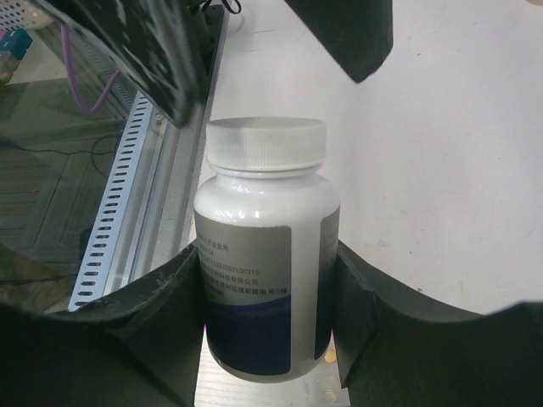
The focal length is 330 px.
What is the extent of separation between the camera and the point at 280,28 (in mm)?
498

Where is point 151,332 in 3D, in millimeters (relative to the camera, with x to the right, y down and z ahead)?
(-28, 29, 75)

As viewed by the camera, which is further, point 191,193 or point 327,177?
point 191,193

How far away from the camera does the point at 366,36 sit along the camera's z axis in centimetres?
10.4

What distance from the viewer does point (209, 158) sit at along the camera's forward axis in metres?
0.104

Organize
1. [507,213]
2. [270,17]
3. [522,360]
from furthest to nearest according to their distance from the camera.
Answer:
[270,17]
[507,213]
[522,360]

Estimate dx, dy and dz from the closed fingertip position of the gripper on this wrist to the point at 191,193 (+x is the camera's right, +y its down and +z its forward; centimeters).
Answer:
(-9.5, -3.2, 24.1)

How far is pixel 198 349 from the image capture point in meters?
0.121

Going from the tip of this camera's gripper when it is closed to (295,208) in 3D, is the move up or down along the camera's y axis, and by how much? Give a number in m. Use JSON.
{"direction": "up", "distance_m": 0.017}

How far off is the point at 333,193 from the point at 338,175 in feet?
0.860

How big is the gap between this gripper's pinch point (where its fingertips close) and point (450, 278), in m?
0.223

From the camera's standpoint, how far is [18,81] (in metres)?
0.645

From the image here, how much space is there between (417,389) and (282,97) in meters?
0.409

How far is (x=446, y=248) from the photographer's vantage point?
30.8 cm

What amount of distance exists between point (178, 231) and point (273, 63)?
0.271 m

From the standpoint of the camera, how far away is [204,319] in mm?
127

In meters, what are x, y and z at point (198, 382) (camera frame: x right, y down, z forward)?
(-0.066, 0.158, 0.293)

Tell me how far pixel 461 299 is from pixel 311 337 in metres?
0.234

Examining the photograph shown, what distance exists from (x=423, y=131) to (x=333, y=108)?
0.356 ft

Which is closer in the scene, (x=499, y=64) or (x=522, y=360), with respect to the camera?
(x=522, y=360)

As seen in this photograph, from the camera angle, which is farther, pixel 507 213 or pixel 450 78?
pixel 450 78

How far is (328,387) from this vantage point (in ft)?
0.887

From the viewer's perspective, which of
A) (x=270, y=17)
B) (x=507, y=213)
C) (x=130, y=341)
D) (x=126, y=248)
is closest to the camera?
(x=130, y=341)

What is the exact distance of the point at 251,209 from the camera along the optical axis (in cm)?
9.5

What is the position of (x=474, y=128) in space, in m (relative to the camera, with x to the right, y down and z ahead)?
(0.223, -0.086, 0.362)

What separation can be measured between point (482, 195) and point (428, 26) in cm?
26.4

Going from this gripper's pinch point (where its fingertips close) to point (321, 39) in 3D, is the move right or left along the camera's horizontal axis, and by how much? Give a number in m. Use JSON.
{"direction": "right", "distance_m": 0.018}
